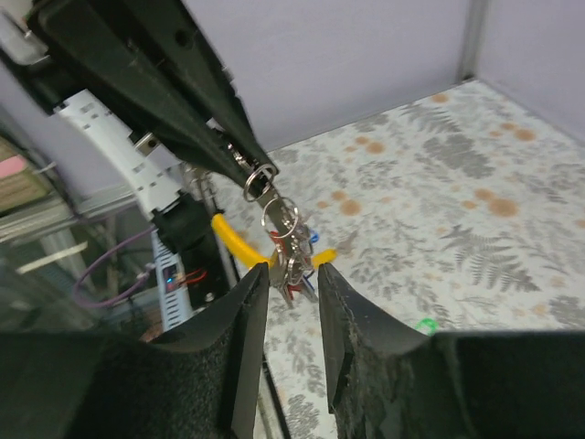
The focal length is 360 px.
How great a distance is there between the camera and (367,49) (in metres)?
0.808

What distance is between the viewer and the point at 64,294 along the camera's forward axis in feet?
2.142

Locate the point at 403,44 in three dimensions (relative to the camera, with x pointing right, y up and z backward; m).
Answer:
(0.251, 0.417, -0.827)

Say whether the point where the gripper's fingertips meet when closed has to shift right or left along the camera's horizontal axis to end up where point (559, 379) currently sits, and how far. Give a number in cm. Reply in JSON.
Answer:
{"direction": "right", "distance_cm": 2.4}

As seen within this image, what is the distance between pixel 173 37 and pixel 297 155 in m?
0.631

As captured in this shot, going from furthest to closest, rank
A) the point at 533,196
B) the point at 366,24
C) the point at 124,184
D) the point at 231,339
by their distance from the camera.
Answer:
1. the point at 124,184
2. the point at 366,24
3. the point at 533,196
4. the point at 231,339

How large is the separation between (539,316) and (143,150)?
0.536 m

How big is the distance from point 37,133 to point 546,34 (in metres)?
1.018

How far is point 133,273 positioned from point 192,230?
0.666 ft

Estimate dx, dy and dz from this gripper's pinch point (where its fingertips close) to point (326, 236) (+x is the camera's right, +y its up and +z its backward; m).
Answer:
(0.056, -0.004, -0.489)

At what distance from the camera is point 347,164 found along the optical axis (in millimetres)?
752

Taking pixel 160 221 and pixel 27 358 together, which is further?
pixel 160 221

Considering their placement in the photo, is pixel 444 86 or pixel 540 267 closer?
pixel 540 267

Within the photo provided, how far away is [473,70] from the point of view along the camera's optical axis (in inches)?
36.18

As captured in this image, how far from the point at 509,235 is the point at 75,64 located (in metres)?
0.622

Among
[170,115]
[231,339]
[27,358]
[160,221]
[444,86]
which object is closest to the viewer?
[27,358]

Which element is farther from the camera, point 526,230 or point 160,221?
point 526,230

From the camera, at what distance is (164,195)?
1.722 ft

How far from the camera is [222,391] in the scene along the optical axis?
5.8cm

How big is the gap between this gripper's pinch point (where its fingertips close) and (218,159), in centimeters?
7.3

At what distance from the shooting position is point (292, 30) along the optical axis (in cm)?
72.2

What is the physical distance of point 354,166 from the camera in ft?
2.444

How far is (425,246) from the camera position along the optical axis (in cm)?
59.2

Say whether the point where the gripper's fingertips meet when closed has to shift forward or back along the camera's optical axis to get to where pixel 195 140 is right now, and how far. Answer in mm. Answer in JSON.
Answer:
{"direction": "forward", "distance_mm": 31}

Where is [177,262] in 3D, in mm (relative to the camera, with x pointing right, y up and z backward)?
(-215, -70, -652)

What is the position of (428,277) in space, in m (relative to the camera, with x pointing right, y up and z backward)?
(0.206, -0.084, -0.555)

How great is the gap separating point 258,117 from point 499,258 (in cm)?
57.5
